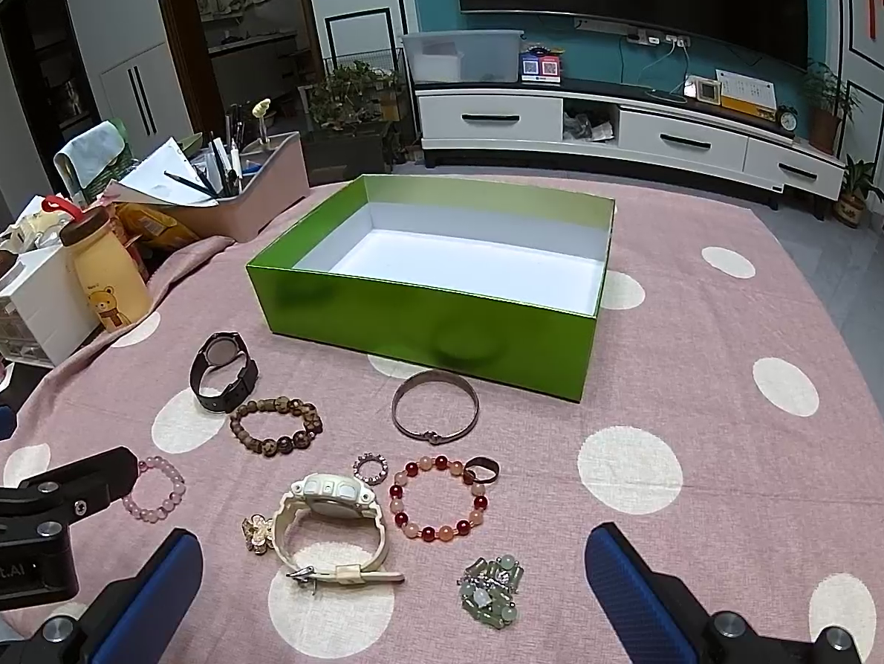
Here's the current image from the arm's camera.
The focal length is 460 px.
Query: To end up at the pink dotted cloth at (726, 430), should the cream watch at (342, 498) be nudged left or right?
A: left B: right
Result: B
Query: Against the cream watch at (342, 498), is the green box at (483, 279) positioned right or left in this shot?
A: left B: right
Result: B
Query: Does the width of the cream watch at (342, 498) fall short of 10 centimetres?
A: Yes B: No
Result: A
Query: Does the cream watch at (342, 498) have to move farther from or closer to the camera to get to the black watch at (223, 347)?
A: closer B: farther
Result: B
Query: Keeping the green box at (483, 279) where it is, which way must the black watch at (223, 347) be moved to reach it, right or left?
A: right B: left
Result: A
